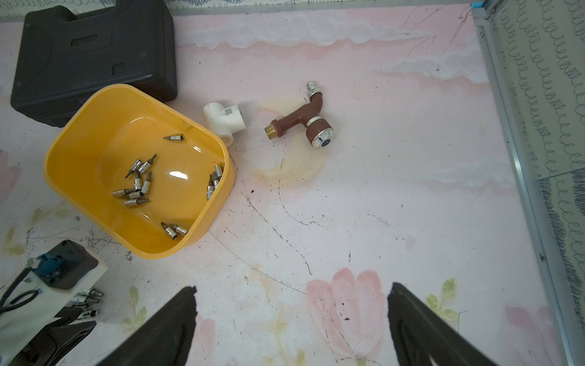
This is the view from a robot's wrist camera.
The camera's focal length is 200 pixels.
Measured in 3D, the distance from the spot at 356,346 to the spot at 407,336 is 9.0 in.
The spot at 161,80 lies at roughly 12.6 in from the camera.
Looking at the spot at 127,224 and the spot at 511,23, the one further back is the spot at 511,23.
The distance from the camera to the spot at 387,55 comes out to 14.4 in.
For the spot at 407,336 versus the spot at 348,66, closer to the camera is the spot at 407,336.
The spot at 356,346 sits 10.2 in from the camera.
